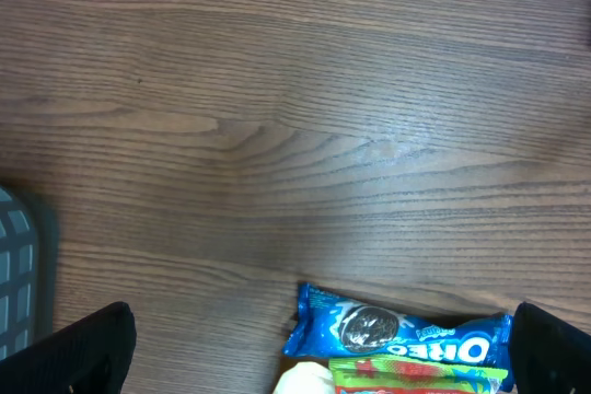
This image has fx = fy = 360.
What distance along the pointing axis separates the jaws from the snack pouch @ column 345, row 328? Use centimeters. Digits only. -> 13.6
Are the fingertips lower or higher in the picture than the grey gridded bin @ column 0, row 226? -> lower
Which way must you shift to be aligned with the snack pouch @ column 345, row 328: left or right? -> right
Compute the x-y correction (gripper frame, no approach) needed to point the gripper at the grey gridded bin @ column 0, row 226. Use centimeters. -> 21.1 to the left; 4.8 down
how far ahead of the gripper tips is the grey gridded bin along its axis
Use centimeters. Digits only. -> 13.2
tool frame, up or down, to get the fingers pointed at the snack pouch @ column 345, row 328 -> down
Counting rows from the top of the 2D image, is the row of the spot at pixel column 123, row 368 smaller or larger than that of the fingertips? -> larger
